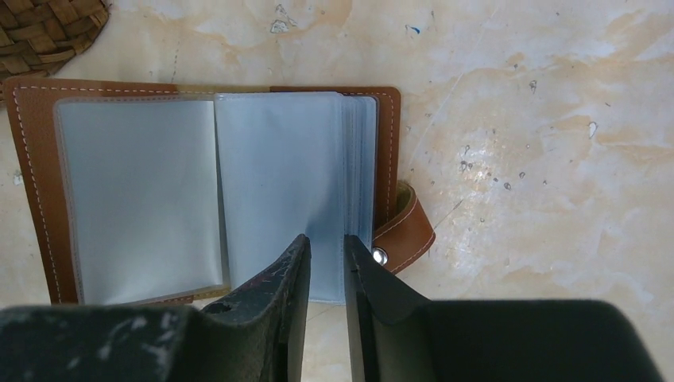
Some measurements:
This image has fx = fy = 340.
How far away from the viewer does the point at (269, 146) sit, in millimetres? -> Roughly 150 mm from the viewpoint.
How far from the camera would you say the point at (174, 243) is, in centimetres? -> The depth is 16.3 cm.
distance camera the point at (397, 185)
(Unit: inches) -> 6.0 in, roughly.
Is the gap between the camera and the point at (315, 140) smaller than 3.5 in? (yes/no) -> no
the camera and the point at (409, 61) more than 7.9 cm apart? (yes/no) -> yes
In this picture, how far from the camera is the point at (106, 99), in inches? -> The camera is 5.7 in from the point at (106, 99).
